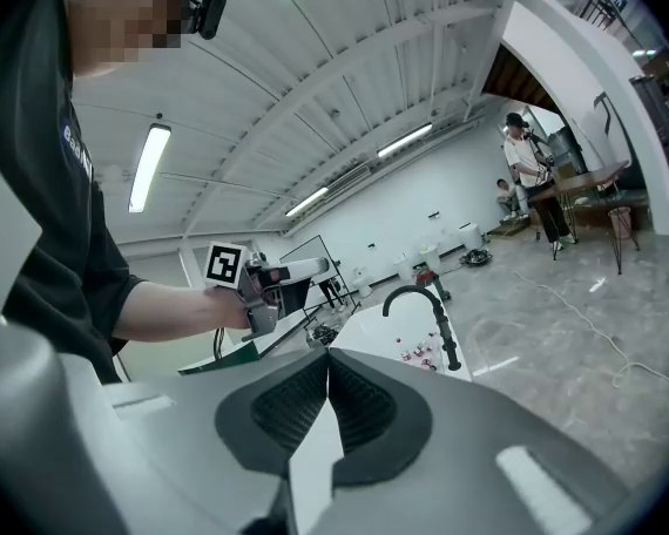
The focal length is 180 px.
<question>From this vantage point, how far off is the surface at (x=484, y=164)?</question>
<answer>3.17 m.</answer>
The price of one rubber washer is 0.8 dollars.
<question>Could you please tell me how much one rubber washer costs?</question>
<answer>One rubber washer costs 0.8 dollars.</answer>
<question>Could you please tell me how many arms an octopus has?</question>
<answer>An octopus has eight arms.</answer>
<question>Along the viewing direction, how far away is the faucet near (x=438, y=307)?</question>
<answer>0.58 m.</answer>
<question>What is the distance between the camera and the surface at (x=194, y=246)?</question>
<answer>2.96 m.</answer>
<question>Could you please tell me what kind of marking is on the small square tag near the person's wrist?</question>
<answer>Black-and-white square marker pattern</answer>
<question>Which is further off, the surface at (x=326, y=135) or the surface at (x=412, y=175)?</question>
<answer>The surface at (x=412, y=175).</answer>
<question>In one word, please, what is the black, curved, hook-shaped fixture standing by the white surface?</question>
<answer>Faucet</answer>
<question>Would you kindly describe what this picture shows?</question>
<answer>A wide-angle view past a gripper's dark jaws shows a person in a dark shirt with a device on their arm, in a bright workshop with other people in the background.</answer>
